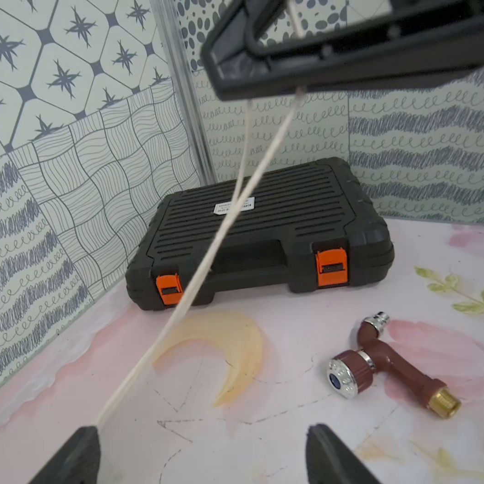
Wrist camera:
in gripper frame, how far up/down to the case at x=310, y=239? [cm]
It's 6.2 cm down.
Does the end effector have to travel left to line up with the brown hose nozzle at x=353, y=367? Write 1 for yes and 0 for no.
0
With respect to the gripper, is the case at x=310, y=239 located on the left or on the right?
Looks like right.
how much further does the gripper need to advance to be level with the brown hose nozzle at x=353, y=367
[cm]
Looks like 16.1 cm.
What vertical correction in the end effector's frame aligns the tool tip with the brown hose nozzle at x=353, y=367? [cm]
It's 12.6 cm down.
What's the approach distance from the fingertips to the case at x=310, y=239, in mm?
311 mm or so.
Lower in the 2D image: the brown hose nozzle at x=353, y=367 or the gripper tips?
The gripper tips are lower in the 2D image.
